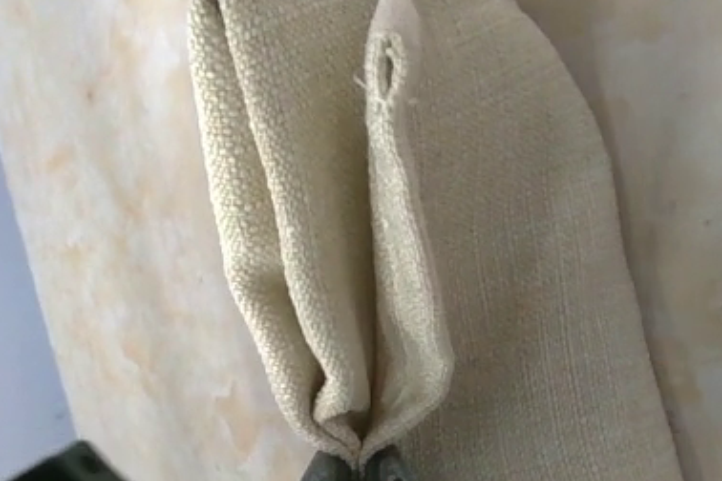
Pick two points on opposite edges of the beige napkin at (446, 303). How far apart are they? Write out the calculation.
Actual size ≈ 6.3 cm
Edges: (259, 350), (623, 260)
Size in the image = sqrt((623 - 259)^2 + (350 - 260)^2) = 375 px
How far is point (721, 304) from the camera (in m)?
0.137
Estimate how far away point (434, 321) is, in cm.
12.1
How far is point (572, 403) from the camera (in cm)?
13.9
